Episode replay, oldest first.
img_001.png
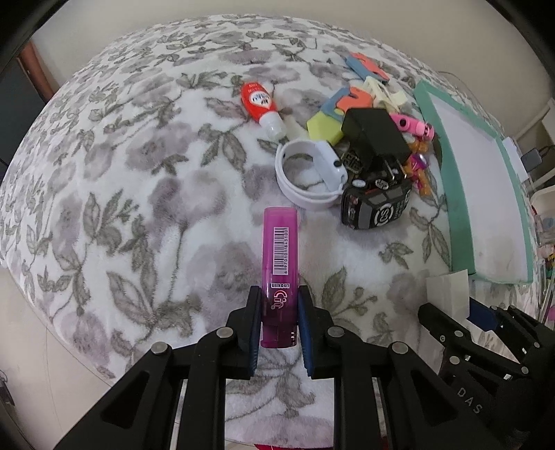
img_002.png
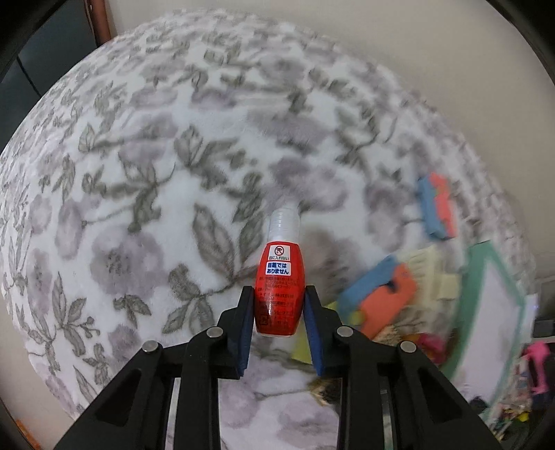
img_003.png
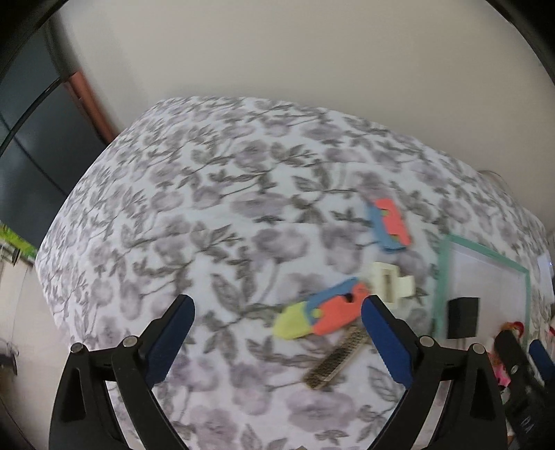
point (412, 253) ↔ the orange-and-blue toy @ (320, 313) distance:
147 millimeters
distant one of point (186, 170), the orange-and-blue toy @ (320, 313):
point (186, 170)
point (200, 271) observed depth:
254 millimeters
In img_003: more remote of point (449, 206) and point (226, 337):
point (449, 206)
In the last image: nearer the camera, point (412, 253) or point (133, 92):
point (412, 253)
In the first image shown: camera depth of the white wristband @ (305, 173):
169 millimeters
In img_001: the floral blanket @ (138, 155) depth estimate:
164 millimeters
